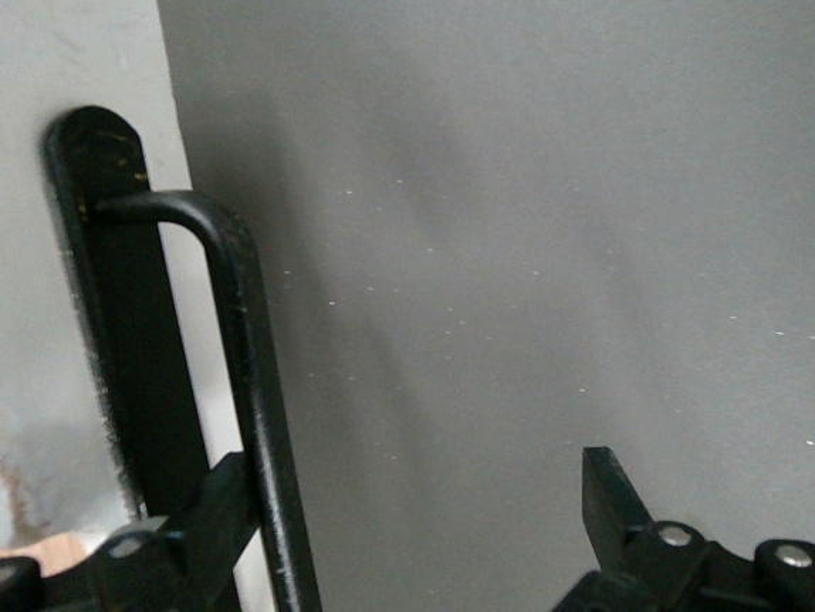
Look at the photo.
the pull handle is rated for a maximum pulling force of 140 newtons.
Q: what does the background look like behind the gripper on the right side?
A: it's a plain grey surface with small white specks on it.
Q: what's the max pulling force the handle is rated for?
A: the handle is rated for a maximum of 140 newtons.
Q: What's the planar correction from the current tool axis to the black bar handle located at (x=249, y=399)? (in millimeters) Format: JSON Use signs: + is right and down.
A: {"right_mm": -40, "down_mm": -36}
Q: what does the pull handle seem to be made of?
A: black painted metal
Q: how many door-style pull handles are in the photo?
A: just one
